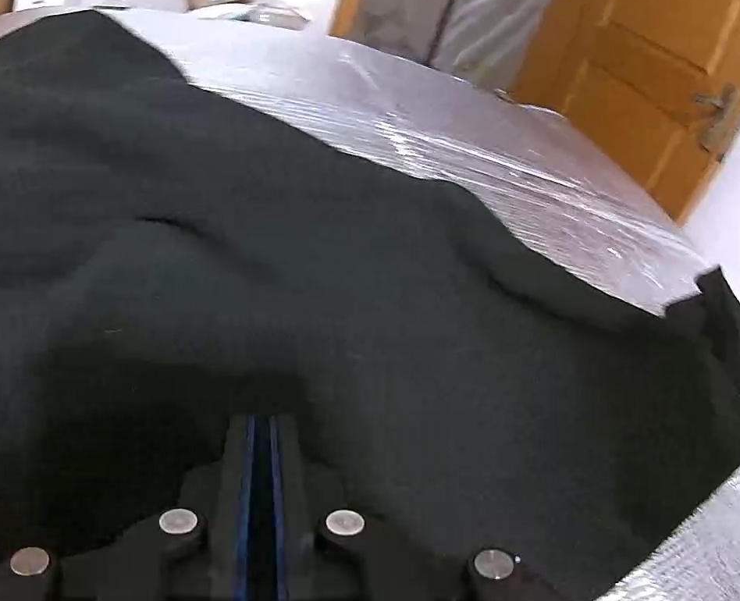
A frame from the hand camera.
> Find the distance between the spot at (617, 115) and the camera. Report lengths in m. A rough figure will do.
1.22 metres
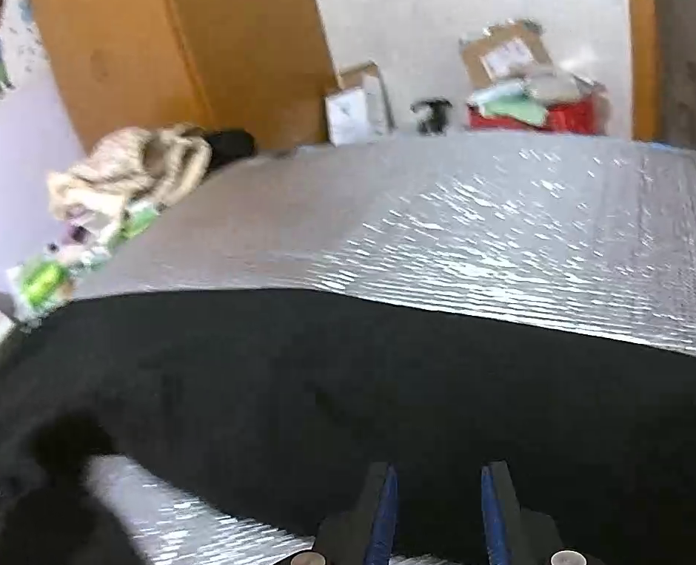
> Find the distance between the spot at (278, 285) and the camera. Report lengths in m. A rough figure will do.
0.36 metres
